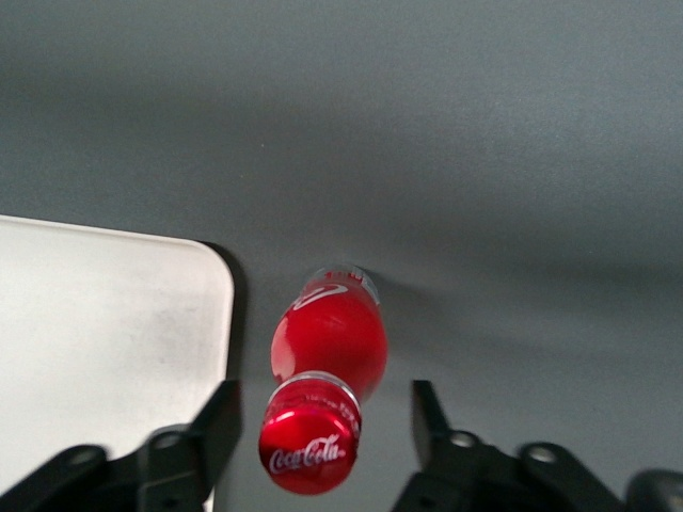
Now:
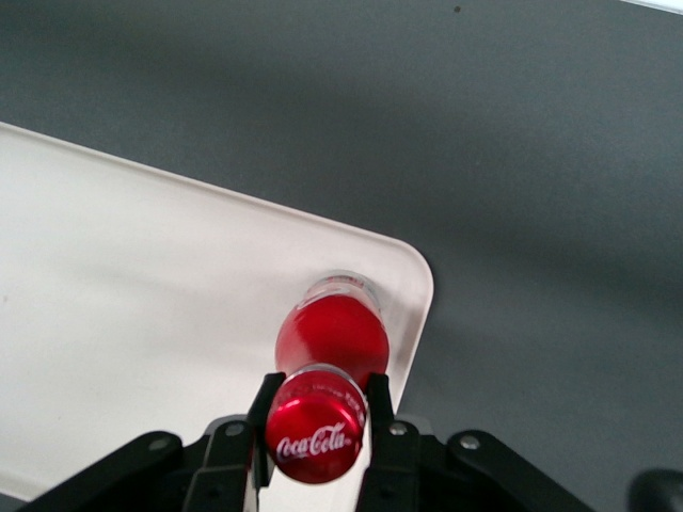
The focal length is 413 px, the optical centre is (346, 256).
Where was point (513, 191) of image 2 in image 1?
[295, 166]
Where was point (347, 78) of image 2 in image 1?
[96, 71]
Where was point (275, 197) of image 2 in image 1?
[50, 211]
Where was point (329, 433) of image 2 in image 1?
moved
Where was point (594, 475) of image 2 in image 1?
hidden
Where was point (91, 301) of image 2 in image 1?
out of view
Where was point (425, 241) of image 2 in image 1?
[213, 233]
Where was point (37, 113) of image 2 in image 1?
out of view
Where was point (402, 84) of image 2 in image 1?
[157, 69]
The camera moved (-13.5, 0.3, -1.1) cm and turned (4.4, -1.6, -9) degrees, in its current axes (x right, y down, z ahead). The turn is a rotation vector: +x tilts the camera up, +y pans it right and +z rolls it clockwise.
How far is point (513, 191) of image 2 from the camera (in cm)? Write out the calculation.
Same point in image 1: (295, 166)
Lens distortion: small
With the camera's turn undone = (295, 166) rotated by (-4.4, 1.6, 9) degrees = (319, 193)
Parallax in x = 319 - 513 = -194 px
Pixels from centre = 319 - 346 = -27 px
Depth = (focal length * move right - pixels from centre * move ahead) / parallax = (413 * (-13.5) - (-27) * (-1.1)) / (-194) = (-5575.5 - 29.7) / (-194) = -5605.2 / (-194) = 28.9 cm
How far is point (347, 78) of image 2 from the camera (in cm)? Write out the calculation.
Same point in image 1: (96, 71)
Lens distortion: small
With the camera's turn undone = (96, 71) rotated by (-4.4, 1.6, 9) degrees = (147, 77)
Parallax in x = 147 - 347 = -200 px
Pixels from centre = 147 - 346 = -199 px
Depth = (focal length * move right - pixels from centre * move ahead) / parallax = (413 * (-13.5) - (-199) * (-1.1)) / (-200) = (-5575.5 - 218.9) / (-200) = -5794.4 / (-200) = 29.0 cm
